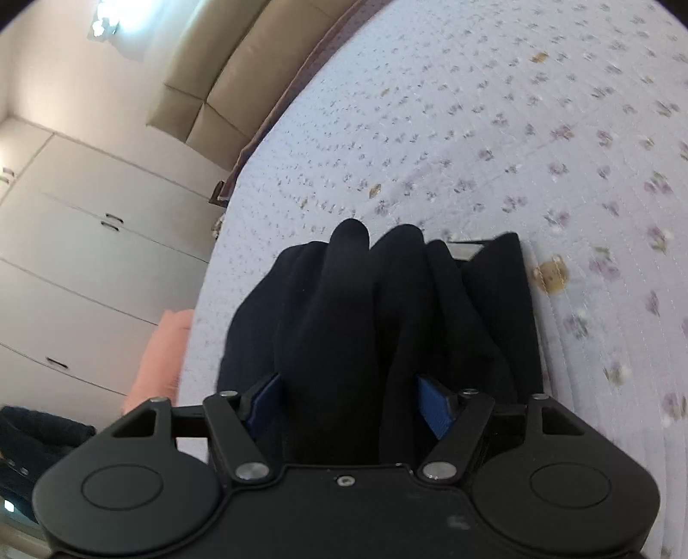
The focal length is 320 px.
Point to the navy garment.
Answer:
(379,310)

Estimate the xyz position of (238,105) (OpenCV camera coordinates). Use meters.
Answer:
(-0.500, -0.865, 1.187)

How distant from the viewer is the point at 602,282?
0.137 metres

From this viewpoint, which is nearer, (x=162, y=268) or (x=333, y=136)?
(x=333, y=136)

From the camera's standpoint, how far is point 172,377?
1.040m

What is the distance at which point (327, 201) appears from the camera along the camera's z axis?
453 mm

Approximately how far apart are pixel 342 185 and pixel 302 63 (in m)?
0.982

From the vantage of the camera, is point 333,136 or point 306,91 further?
point 306,91

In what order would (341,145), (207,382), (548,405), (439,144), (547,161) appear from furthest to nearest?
1. (207,382)
2. (341,145)
3. (439,144)
4. (547,161)
5. (548,405)

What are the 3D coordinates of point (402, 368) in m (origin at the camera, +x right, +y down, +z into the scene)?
(0.022, 0.029, 0.129)

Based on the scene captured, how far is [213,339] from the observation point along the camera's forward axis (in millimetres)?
704

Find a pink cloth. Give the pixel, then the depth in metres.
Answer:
(158, 357), 1.097 metres

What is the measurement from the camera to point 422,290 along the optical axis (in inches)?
5.76

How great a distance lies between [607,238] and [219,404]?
208mm

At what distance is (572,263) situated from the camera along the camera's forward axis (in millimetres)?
155

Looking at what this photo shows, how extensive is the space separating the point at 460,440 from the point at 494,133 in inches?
10.49

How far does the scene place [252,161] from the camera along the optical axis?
48.63 inches

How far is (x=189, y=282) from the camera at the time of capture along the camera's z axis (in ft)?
5.597

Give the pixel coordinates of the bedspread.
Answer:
(473, 128)

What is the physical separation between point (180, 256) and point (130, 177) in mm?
667
